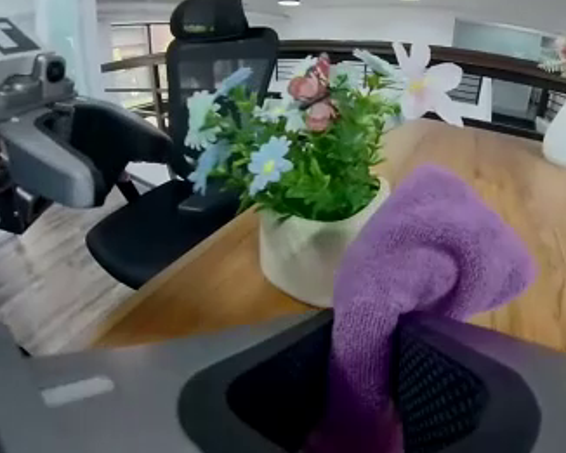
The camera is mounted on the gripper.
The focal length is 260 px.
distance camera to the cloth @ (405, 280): 9 centimeters
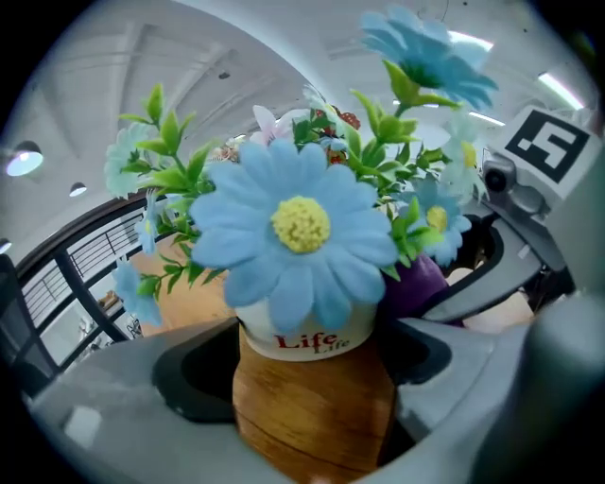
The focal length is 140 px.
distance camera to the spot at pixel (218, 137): 430 centimeters
